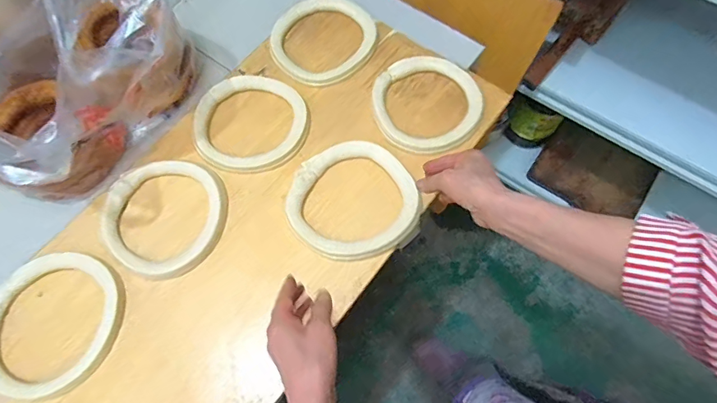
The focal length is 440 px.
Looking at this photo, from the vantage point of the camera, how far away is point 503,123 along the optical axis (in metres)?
1.366

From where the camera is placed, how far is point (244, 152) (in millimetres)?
703

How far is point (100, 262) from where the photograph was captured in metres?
0.625

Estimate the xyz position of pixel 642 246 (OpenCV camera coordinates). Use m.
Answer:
(0.230, 0.036, 0.357)

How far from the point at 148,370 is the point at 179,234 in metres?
0.184

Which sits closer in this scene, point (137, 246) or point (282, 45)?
point (137, 246)

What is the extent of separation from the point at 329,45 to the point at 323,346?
546mm

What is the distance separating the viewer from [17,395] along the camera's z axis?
558 millimetres

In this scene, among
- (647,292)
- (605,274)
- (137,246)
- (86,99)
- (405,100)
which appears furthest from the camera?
(405,100)

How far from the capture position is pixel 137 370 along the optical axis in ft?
1.896

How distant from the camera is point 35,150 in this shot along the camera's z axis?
556 mm

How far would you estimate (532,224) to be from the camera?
0.429m

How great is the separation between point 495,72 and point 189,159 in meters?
0.810

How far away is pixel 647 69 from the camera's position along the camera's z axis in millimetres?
1057

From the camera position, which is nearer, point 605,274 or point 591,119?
point 605,274

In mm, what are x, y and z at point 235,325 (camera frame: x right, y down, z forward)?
(-166, 167, 593)

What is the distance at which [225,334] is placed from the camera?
0.589m

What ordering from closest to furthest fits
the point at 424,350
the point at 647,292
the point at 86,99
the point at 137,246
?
the point at 647,292 → the point at 86,99 → the point at 137,246 → the point at 424,350

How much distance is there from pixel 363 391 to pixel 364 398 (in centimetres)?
1.8

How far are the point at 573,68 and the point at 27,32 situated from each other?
1141mm

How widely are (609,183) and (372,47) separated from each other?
99.4cm

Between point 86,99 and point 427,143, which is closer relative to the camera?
point 86,99

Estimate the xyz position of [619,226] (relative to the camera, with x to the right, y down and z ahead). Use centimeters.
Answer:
(22.6, 2.2, 38.1)
